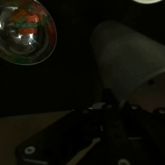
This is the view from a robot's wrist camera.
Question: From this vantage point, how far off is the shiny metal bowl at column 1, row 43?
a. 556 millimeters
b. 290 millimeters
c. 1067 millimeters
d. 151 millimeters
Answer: b

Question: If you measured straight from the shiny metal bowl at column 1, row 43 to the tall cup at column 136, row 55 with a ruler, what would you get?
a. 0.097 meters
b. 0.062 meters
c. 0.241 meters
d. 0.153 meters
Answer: c

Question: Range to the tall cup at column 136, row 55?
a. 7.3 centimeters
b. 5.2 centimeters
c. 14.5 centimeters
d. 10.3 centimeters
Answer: c

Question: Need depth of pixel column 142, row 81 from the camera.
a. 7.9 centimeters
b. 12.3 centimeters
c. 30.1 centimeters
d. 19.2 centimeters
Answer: b

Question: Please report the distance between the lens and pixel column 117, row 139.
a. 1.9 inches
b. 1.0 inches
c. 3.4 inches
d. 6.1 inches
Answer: c

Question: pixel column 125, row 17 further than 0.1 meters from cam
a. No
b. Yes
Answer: b

